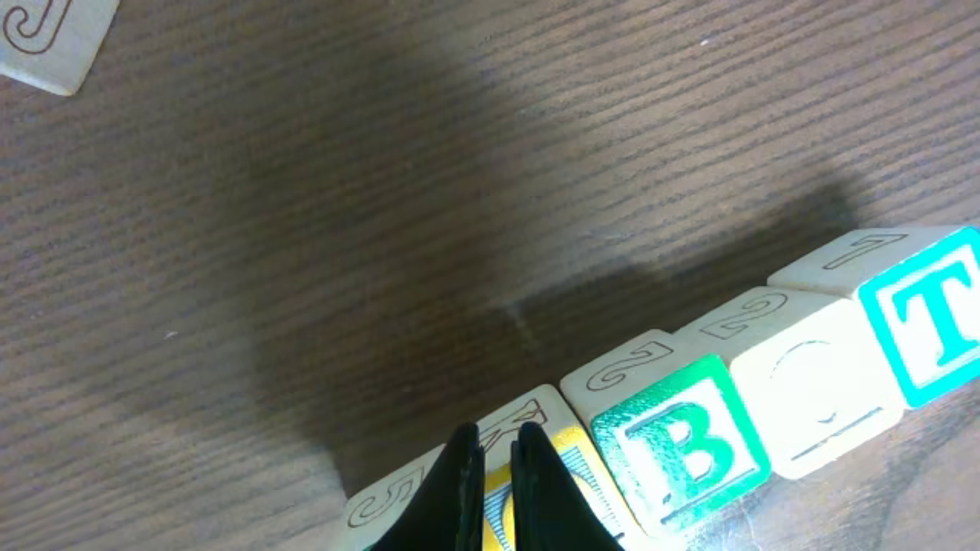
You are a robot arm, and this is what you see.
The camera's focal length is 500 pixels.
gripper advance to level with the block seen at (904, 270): 2.1 cm
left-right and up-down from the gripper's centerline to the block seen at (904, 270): right by 8.6 cm / up by 2.9 cm
